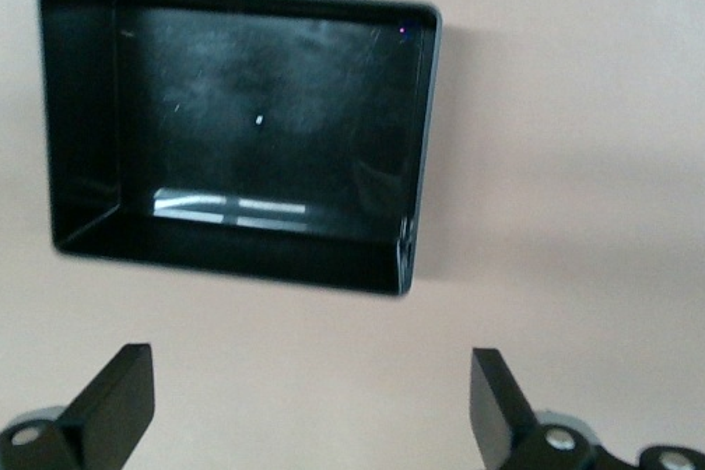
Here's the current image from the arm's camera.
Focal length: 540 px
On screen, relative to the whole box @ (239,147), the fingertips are lower.
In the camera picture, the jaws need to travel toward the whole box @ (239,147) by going up.
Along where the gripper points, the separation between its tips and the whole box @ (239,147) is 0.376 m.
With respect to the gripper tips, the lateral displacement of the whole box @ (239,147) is 0.097 m left.
